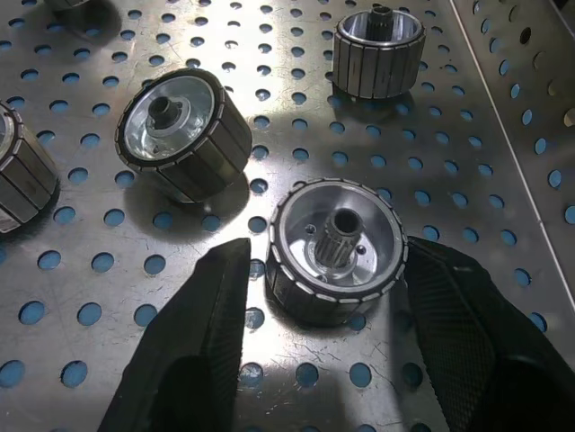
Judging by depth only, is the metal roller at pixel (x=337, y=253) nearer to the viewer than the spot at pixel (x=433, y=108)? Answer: yes
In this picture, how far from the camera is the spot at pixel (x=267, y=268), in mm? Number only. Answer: 104
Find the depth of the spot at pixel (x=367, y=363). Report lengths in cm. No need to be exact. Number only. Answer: 10
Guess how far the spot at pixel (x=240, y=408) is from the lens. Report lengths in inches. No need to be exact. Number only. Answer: 3
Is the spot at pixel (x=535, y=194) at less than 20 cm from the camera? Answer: yes
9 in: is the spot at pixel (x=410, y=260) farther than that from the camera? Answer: no
